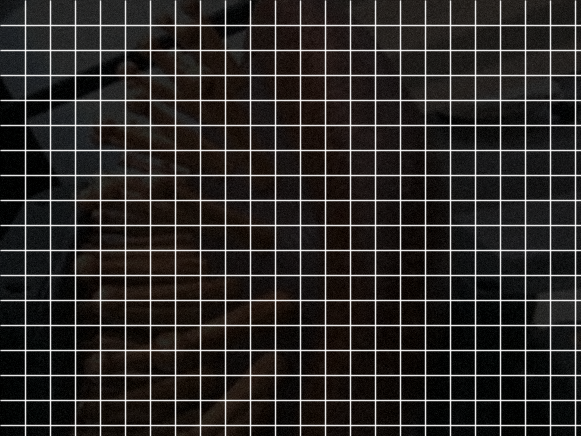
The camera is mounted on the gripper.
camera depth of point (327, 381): 71 millimetres.
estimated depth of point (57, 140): 1540 millimetres.
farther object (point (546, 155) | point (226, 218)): Point (546, 155).
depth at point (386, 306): 71 millimetres.
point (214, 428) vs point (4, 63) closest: Point (214, 428).
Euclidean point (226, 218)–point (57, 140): 1570 millimetres.
